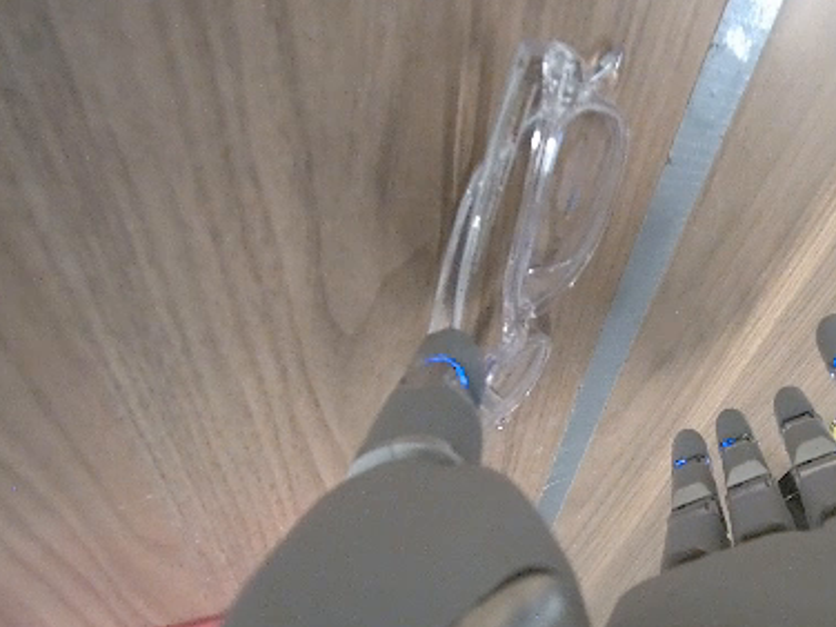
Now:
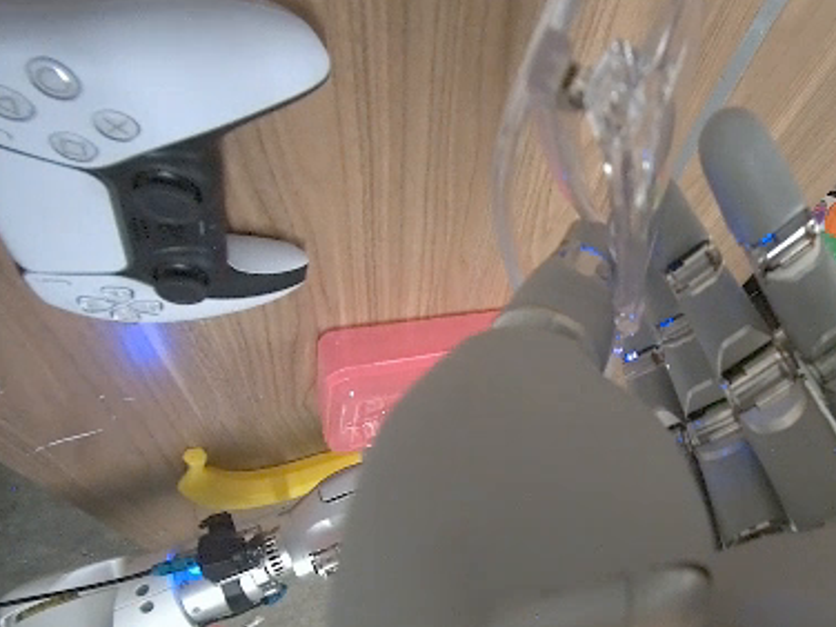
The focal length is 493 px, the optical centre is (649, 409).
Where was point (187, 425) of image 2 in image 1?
out of view
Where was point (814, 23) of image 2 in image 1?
out of view
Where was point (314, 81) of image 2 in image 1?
out of view
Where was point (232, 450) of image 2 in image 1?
out of view
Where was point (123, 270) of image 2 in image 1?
out of view
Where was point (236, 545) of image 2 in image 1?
out of view
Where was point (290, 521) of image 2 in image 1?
out of view
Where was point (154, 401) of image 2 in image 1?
out of view
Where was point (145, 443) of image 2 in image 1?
out of view
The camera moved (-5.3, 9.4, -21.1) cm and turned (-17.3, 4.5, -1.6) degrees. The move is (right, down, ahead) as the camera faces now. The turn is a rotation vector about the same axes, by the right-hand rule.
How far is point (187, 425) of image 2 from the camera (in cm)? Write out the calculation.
Match in image 1: out of view, so can't triangulate
Estimated depth ~ 40.5 cm
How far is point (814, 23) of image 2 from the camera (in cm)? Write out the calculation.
Match in image 1: out of view, so can't triangulate
Estimated depth ~ 34.1 cm
